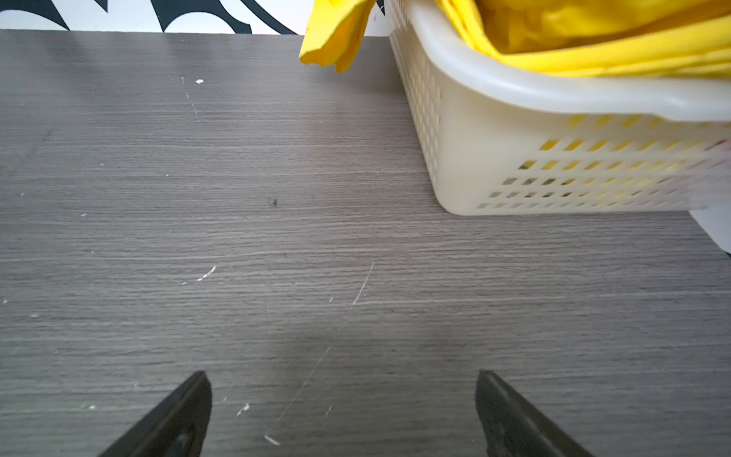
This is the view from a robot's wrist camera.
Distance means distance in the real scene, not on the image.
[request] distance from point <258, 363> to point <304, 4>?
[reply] approx. 0.384 m
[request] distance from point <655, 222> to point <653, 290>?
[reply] approx. 0.053 m
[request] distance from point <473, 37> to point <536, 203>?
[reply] approx. 0.112 m
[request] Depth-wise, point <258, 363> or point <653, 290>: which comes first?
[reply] point <258, 363>
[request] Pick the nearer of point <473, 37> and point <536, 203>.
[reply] point <473, 37>
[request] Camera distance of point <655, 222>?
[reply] approx. 0.197 m
